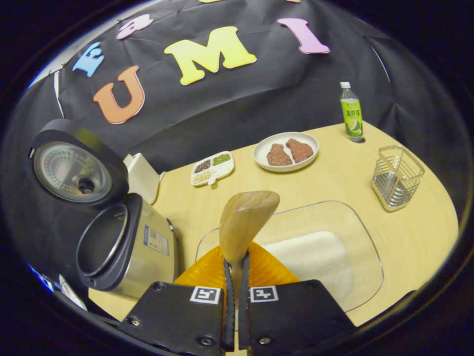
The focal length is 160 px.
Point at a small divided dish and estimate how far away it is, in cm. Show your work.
Location: (214, 167)
Opposite edges: (190, 178), (233, 161)
Apparent size = sqrt((233 - 190)**2 + (178 - 161)**2) = 46 px
Actual size ~ 16.6 cm
Distance from the camera = focal length * actual size / apparent size = 160 * 16.6 / 46 = 57.7 cm
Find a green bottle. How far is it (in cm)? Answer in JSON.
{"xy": [350, 103], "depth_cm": 31.0}
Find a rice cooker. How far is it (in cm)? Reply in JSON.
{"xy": [126, 252], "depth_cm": 15.7}
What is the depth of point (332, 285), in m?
0.155
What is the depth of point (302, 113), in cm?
61.6
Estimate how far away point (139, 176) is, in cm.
49.1
